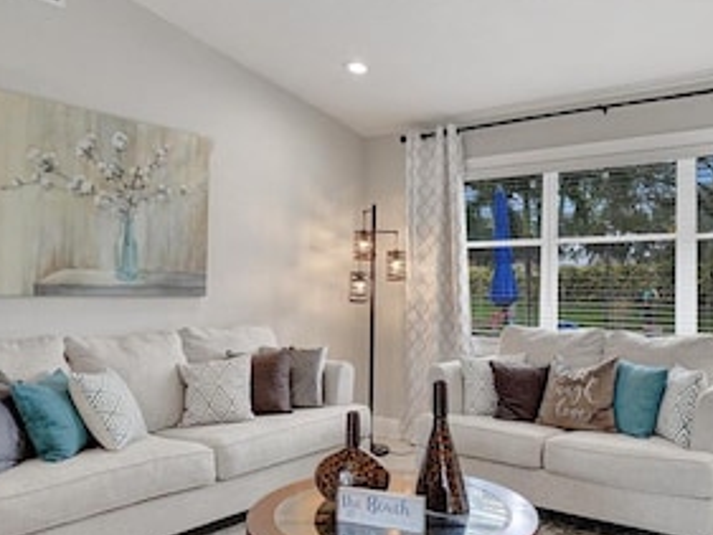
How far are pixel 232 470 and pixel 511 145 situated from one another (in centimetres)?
303

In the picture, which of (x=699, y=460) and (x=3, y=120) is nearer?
(x=699, y=460)

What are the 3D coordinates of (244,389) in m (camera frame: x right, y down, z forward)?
(-0.61, 0.68, 4.06)

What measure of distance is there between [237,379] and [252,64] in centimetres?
222

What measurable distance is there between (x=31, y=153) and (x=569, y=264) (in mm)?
3406

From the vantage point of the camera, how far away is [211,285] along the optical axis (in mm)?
4806

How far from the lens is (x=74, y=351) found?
3799 mm

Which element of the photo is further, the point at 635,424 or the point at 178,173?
the point at 178,173

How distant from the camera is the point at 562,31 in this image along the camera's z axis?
395cm

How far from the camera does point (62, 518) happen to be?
289 cm

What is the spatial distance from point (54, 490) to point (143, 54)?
2649mm

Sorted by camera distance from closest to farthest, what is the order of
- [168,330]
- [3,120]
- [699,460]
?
[699,460], [3,120], [168,330]

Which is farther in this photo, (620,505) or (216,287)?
(216,287)

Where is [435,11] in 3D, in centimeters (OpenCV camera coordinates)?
(45, -141, 398)

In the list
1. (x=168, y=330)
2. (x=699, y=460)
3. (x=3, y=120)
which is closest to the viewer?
(x=699, y=460)

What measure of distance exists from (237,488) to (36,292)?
147 cm

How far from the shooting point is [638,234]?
15.1ft

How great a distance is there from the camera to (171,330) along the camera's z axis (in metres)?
4.51

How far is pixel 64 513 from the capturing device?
2895mm

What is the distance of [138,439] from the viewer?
3.45m

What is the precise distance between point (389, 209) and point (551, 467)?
113 inches

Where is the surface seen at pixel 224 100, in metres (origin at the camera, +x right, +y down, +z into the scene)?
(-0.86, -1.11, 4.90)

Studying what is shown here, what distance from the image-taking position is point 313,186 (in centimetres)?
555
